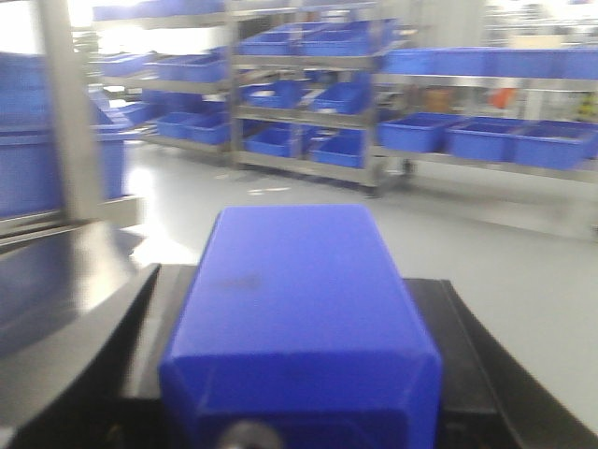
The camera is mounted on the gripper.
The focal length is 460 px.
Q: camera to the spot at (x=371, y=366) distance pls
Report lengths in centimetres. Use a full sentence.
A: In camera coordinates, the spot at (x=371, y=366) has a depth of 7.0 cm.
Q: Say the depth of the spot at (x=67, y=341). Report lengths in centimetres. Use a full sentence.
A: The camera sees the spot at (x=67, y=341) at a depth of 8.2 cm.
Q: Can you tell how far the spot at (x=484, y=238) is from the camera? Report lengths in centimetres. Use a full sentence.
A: The camera is separated from the spot at (x=484, y=238) by 279.0 cm.
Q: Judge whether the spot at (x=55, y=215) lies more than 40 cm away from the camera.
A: Yep
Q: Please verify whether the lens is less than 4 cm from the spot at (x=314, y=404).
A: Nope
